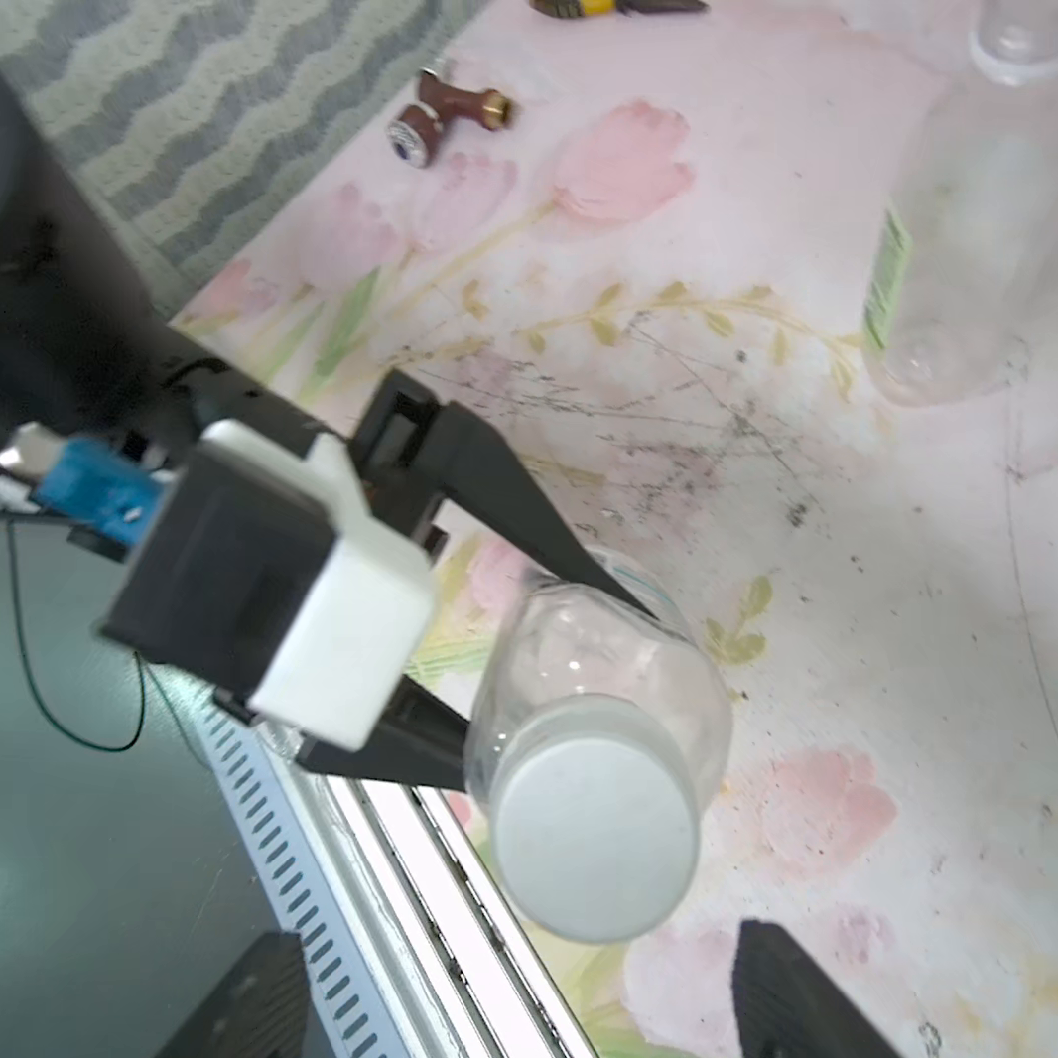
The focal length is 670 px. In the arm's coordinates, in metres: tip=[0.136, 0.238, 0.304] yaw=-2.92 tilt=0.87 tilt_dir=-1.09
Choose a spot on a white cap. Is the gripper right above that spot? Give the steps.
White cap: pixel (590, 815)
Spot straight below the gripper: (563, 939)
Offset right in the image: about 0.007 m
Offset up in the image: about 0.020 m
Image right, in the arm's axes = (cos(yaw), sin(yaw)) = (cos(-2.92), sin(-2.92)) = (-0.976, -0.220)
Image up, in the arm's axes = (-sin(yaw), cos(yaw)) = (0.220, -0.976)
Move = offset right * image right + offset up * image up = 0.007 * (-0.976, -0.220) + 0.020 * (0.220, -0.976) = (-0.002, -0.021) m
Goal = tip + move = (0.136, 0.238) + (-0.002, -0.021) = (0.134, 0.217) m
Length of the move = sqrt((-0.002)^2 + (-0.021)^2) = 0.021 m
Lined up (within 0.02 m)? 0.021 >= 0.02, so no
